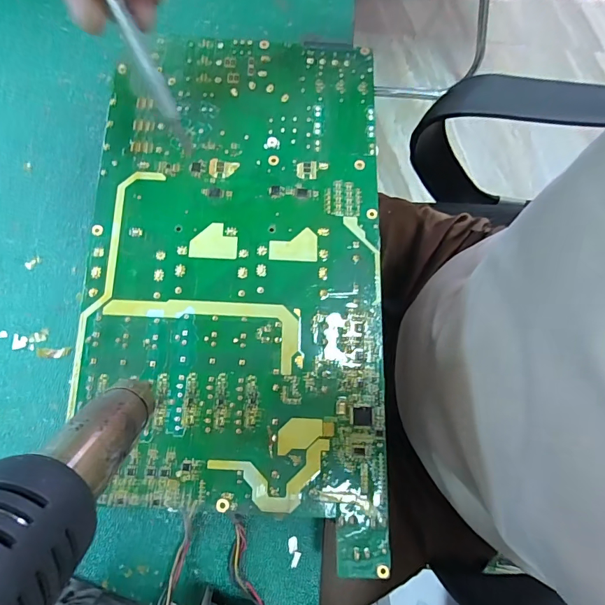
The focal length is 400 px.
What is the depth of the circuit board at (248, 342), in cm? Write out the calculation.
Endpoints: (328, 45), (344, 575)
Real span ~ 37.5 cm
Span in pixels = sqrt((344 - 328)**2 + (575 - 45)**2) = 530 px
Distance = focal length * real span / span in pixels = 400 * 37.5 / 530 = 28.3 cm
